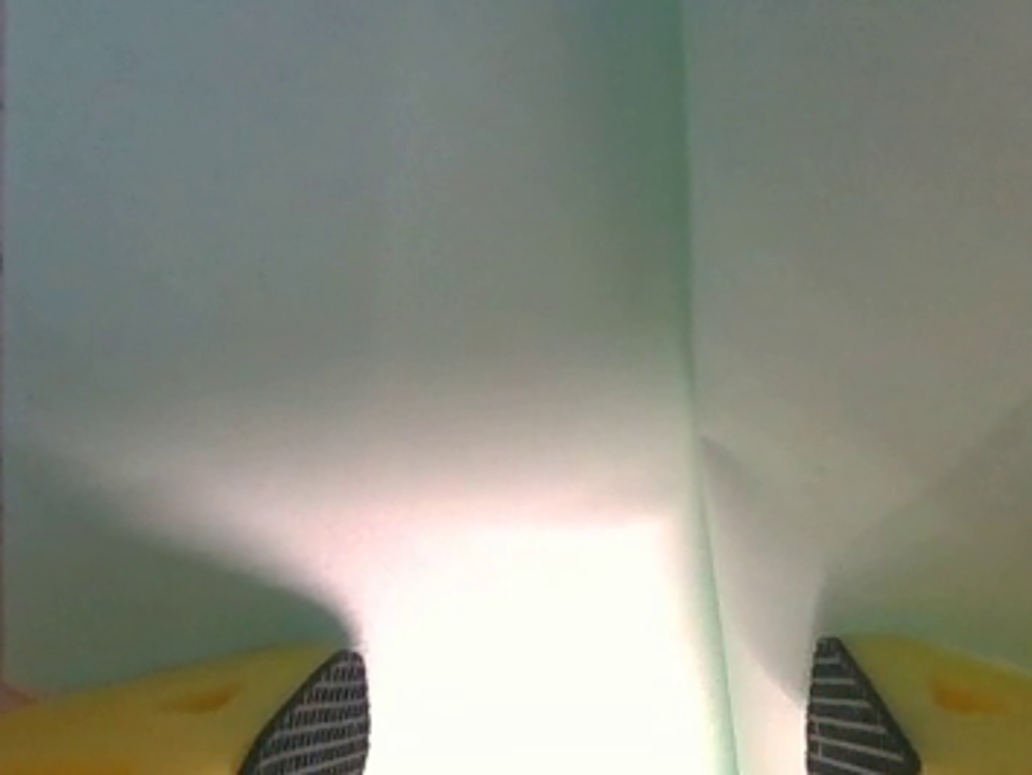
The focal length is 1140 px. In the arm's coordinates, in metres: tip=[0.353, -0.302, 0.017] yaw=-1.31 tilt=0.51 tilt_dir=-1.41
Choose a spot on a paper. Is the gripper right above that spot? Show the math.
Paper: at (638, 206)
Where the gripper would land: (532, 621)
Error right in the picture ~ 0.009 m
Error up in the picture ~ 0.039 m
Picture right, in the arm's axes = (cos(yaw), sin(yaw)) = (cos(-1.31), sin(-1.31)) = (0.258, -0.966)
Picture up, in the arm's axes = (-sin(yaw), cos(yaw)) = (0.966, 0.258)
Move = error right * picture right + error up * picture up = 0.009 * (0.258, -0.966) + 0.039 * (0.966, 0.258) = (0.040, 0.001) m
Goal = tip + move = (0.353, -0.302) + (0.040, 0.001) = (0.393, -0.301) m
Distance to move = sqrt(0.040**2 + 0.001**2) = 0.040 m
Lined up (within 0.02 m)? 0.040 >= 0.02, so no
